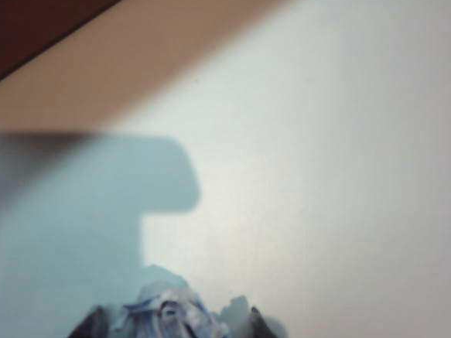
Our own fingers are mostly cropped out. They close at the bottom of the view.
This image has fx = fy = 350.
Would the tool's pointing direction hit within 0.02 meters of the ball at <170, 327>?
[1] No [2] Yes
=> [2]
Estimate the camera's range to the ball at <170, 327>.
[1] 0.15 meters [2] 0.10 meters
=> [2]
